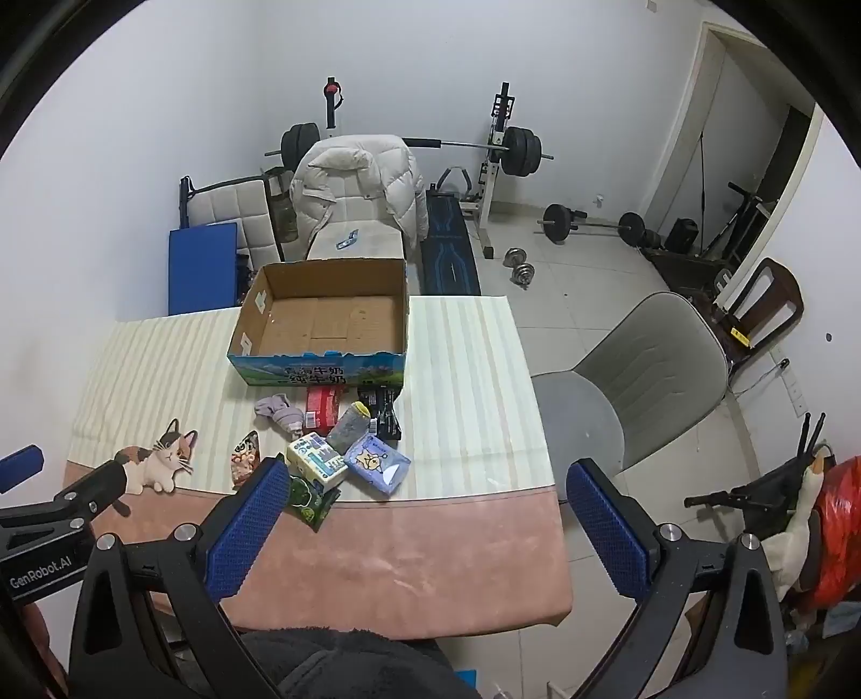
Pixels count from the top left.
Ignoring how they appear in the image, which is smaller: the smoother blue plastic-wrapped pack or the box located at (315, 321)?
the smoother blue plastic-wrapped pack

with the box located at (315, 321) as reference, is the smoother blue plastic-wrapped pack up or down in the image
down

